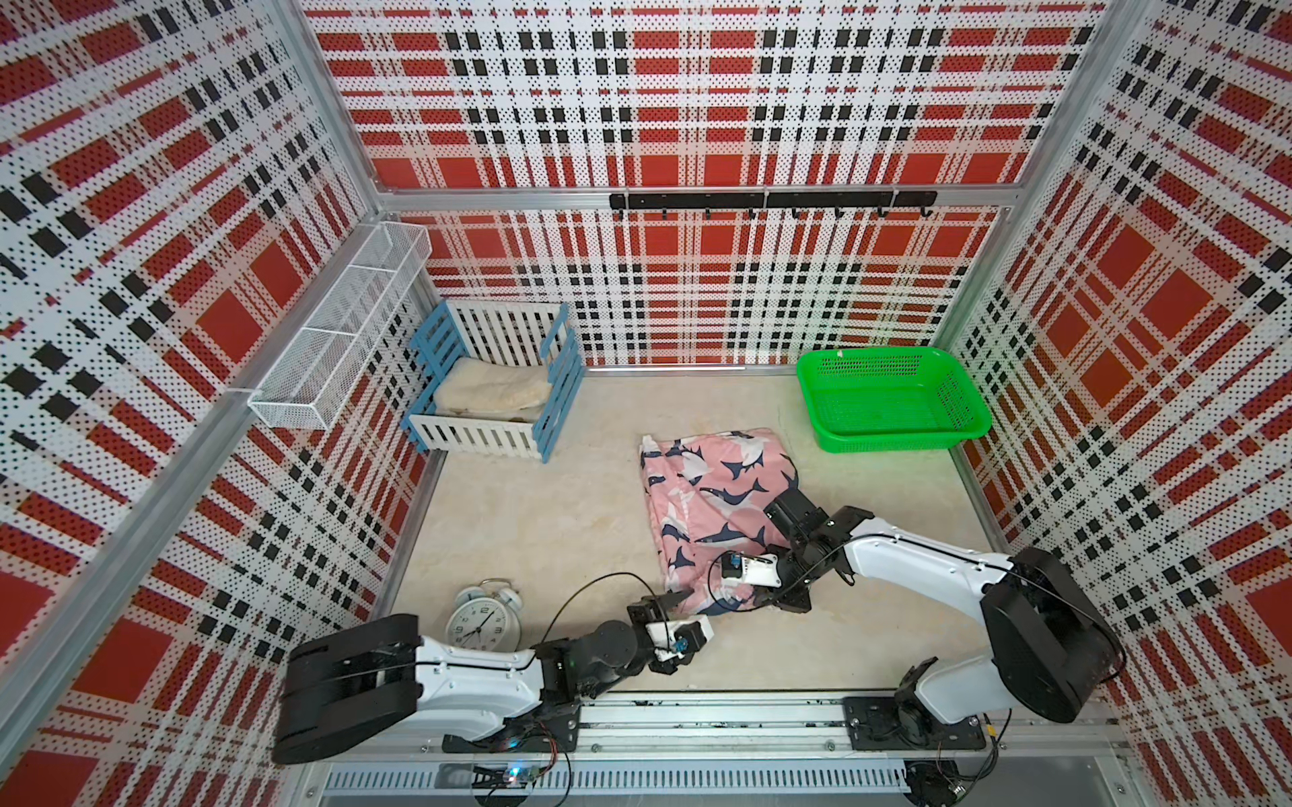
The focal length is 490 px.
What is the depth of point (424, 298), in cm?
106.8
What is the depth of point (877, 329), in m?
1.196
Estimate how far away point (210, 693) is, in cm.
60.2
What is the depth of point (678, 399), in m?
1.185
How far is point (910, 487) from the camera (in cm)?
102.0
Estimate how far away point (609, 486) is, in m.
1.028
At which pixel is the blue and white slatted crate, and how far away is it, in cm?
(494, 374), 117.5 cm
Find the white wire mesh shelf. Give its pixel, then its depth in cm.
(310, 378), 70.5 cm
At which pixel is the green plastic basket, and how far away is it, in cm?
(885, 399), 119.5 cm
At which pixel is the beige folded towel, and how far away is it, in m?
(469, 385), 1.140 m
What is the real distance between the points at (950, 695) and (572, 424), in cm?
85.8
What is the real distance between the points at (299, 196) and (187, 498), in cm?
47.4
